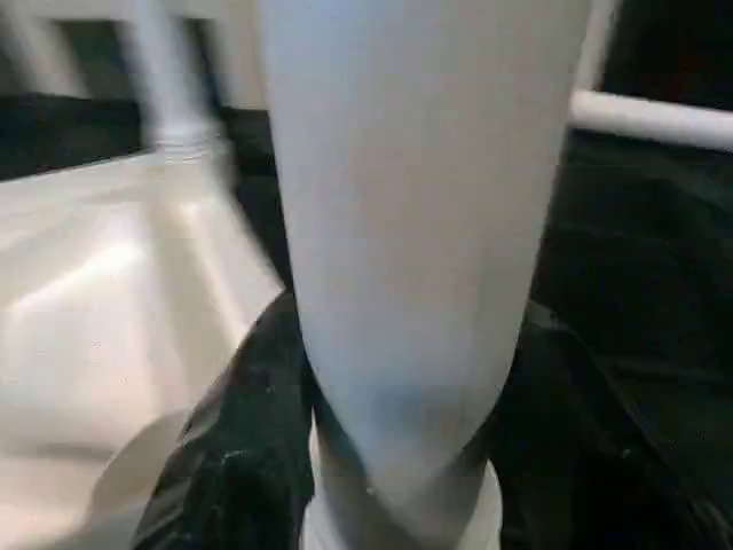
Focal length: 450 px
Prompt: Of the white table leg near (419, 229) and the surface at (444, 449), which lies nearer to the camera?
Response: white table leg near (419, 229)

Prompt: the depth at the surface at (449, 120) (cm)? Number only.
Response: 4.8

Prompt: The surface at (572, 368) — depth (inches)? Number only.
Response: 2.7

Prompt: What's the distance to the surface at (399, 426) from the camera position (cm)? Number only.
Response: 7.3

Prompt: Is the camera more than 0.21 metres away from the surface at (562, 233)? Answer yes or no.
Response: yes

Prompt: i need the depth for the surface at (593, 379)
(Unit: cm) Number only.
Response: 6.6

